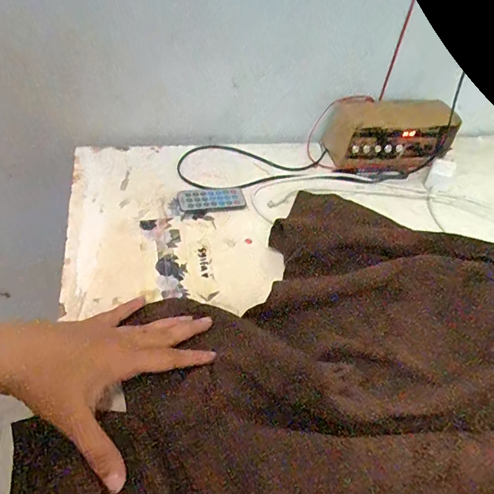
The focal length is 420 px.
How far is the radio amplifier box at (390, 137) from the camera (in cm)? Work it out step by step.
Opposite edges: (321, 137), (455, 136)
Physical size across the line of sight ≈ 20.5 cm
Size in pixels = √((455 − 321)² + (137 − 136)²) = 134 px
Distance from the camera = focal length × physical size ÷ size in pixels = 420 × 20.5 ÷ 134 = 64.3 cm
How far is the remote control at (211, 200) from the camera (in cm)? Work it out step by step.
Opposite edges: (177, 202), (245, 197)
Physical size across the line of sight ≈ 8.8 cm
Size in pixels = √((245 − 177)² + (202 − 197)²) = 68 px
Distance from the camera = focal length × physical size ÷ size in pixels = 420 × 8.8 ÷ 68 = 54.4 cm
